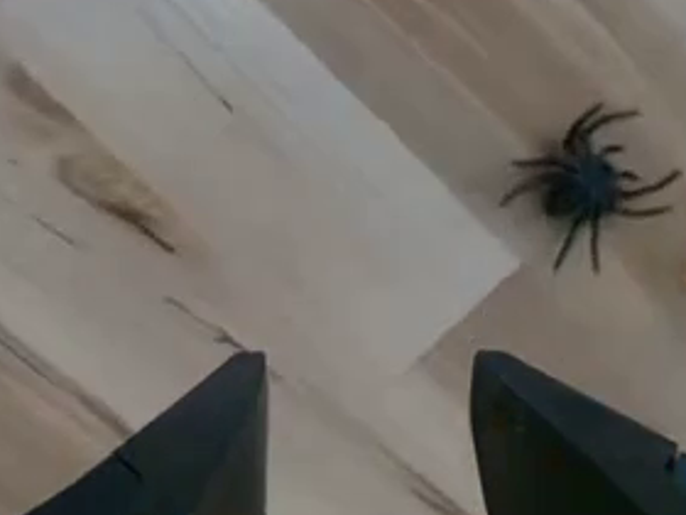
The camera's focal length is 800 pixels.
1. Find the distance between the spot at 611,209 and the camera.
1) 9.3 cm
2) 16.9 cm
2
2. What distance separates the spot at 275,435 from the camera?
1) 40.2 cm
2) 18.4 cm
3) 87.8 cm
2
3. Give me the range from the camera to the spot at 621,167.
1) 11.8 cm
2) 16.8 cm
2
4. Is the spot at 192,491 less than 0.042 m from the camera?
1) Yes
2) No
2
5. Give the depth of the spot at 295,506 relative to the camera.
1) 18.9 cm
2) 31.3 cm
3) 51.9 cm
1
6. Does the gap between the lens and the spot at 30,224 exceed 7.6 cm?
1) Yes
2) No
1
